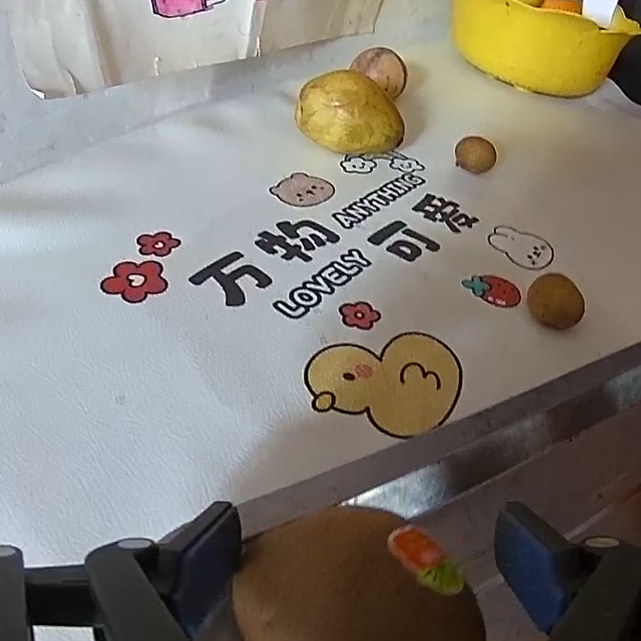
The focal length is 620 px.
Which side of the yellow lemon-like fruit at (345, 112), right or left from the camera's view, can a gripper come in from sideways with no risk of bumping the small brown fruit at (555, 302)? Answer in JSON. -> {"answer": "left"}
If the small brown fruit at (555, 302) were pushed toward the right edge of the photo, would it get horizontally farther from the yellow lemon-like fruit at (345, 112)? Answer in JSON. -> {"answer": "yes"}
